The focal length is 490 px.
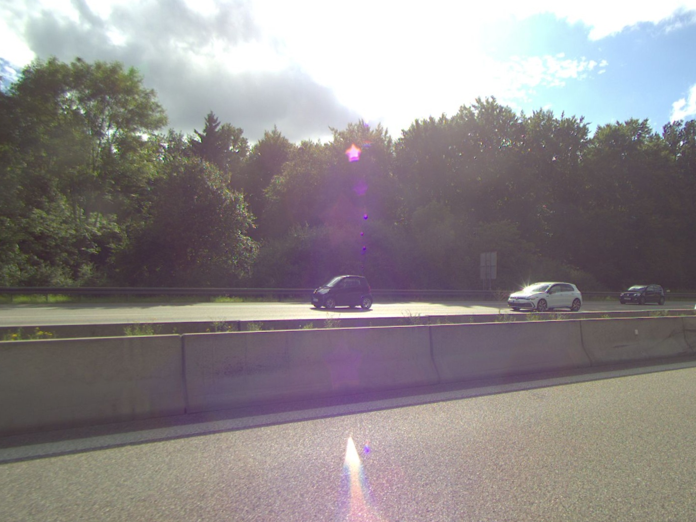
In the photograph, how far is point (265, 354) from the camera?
19.5 feet

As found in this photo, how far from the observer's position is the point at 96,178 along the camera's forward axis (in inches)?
1170

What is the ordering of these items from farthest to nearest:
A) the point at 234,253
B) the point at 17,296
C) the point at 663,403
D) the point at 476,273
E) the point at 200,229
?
the point at 476,273 > the point at 234,253 > the point at 200,229 > the point at 17,296 > the point at 663,403

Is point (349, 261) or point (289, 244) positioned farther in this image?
point (349, 261)

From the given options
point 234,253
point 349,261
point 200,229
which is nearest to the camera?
point 200,229

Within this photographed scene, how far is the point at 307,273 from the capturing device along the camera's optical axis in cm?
3491

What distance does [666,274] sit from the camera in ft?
203

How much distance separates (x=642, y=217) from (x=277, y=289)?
167 feet

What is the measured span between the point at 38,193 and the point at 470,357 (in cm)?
4232

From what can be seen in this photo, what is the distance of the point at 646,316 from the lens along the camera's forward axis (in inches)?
395

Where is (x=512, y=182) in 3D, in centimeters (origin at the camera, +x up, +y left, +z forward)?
(898, -1949, 5762)

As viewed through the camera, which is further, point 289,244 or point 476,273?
point 476,273

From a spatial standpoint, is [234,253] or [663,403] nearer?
[663,403]

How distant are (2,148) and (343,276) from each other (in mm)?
22655

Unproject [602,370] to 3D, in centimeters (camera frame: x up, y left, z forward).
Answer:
(-174, -422, 788)

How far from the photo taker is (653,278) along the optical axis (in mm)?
61696

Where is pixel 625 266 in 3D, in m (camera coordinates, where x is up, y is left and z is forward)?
(-0.67, -34.02, 58.84)

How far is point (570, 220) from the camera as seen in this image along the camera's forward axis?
57329mm

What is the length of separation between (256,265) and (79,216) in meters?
11.0

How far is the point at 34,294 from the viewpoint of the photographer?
22.9m

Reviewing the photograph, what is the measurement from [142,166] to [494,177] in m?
41.3

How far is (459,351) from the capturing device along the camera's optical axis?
7.40 m

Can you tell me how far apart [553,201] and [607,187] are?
6.29 m
